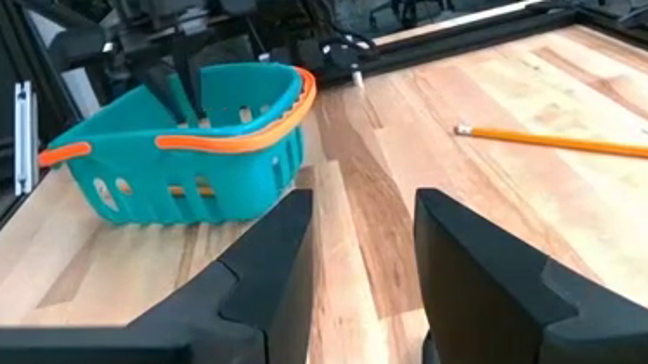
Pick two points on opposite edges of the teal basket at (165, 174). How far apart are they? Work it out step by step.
Actual span ≈ 23.1 cm
Edge pixels: (52, 143), (302, 143)
Span in pixels = 302 - 52 = 250 px
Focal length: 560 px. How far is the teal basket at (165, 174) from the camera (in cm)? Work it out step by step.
Distance = focal length · actual span / span in pixels = 560 · 23.1 / 250 = 51.7 cm
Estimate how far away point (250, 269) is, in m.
0.07
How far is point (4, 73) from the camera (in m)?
0.75
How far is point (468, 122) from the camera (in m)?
0.57
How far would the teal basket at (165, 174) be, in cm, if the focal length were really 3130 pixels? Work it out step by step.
Distance = focal length · actual span / span in pixels = 3130 · 23.1 / 250 = 289.2 cm
